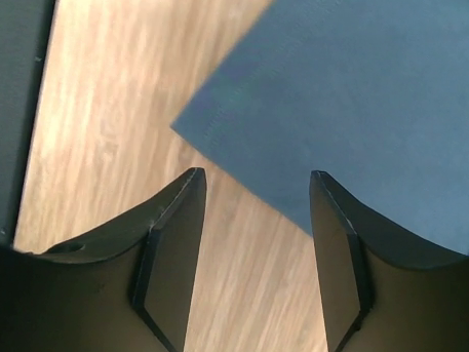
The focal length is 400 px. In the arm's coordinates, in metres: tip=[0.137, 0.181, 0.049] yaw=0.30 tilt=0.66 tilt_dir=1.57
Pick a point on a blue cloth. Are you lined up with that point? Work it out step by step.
Blue cloth: at (415, 69)
Going straight down, the gripper lands at: (237, 150)
Offset right in the image ≈ 0.087 m
Offset up in the image ≈ 0.037 m
Image right, in the arm's axes = (cos(yaw), sin(yaw)) = (cos(0.30), sin(0.30)) = (0.955, 0.296)
Image up, in the arm's axes = (-sin(yaw), cos(yaw)) = (-0.296, 0.955)
Move = offset right × image right + offset up × image up = 0.087 × (0.955, 0.296) + 0.037 × (-0.296, 0.955) = (0.072, 0.061) m
Goal = tip + move = (0.137, 0.181) + (0.072, 0.061) = (0.209, 0.242) m
Length of the move = √(0.072² + 0.061²) = 0.094 m
Lined up (within 0.02 m)? 0.094 ≥ 0.02, so no
